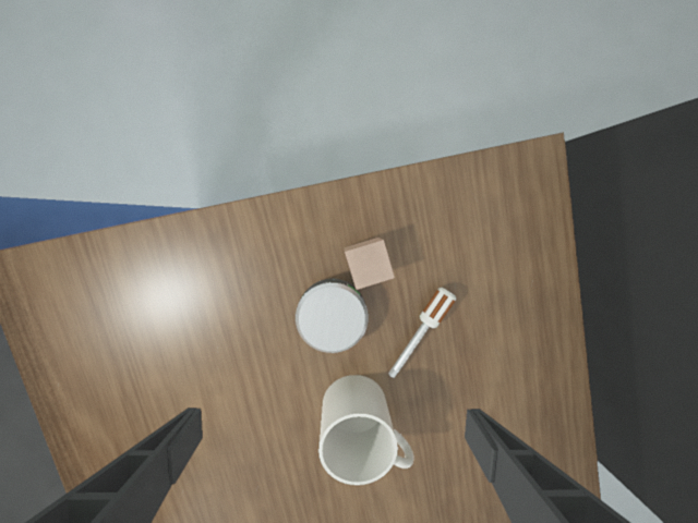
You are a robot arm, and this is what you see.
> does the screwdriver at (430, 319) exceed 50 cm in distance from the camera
no
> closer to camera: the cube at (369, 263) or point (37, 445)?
the cube at (369, 263)
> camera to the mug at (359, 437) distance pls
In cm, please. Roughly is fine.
41 cm
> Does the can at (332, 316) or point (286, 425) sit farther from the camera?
point (286, 425)
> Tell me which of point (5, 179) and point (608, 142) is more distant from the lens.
point (5, 179)
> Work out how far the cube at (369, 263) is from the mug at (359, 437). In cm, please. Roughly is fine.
24 cm
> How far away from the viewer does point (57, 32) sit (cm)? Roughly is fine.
118 cm
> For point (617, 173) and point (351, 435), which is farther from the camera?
point (617, 173)
